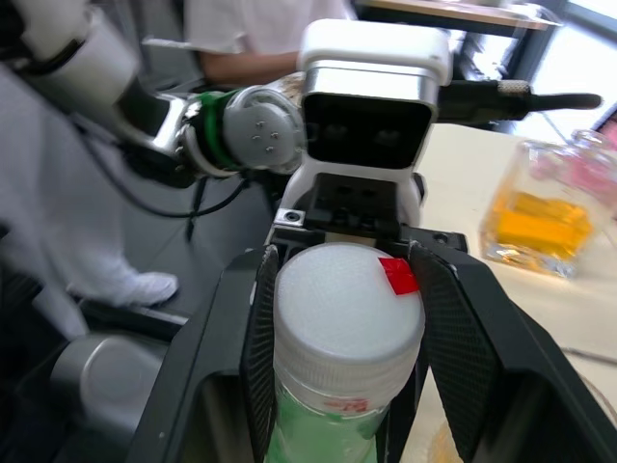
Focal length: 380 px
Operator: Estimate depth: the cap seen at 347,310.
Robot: It's about 8.9 cm away.
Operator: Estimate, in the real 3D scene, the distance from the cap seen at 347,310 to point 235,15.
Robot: About 98.1 cm.
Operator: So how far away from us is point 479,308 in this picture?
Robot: Approximately 6.6 cm.
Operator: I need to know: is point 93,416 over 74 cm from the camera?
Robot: no
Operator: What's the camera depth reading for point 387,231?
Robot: Looks like 13.2 cm.
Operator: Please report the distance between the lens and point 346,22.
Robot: Approximately 11.3 cm.
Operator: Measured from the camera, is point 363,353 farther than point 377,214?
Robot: no
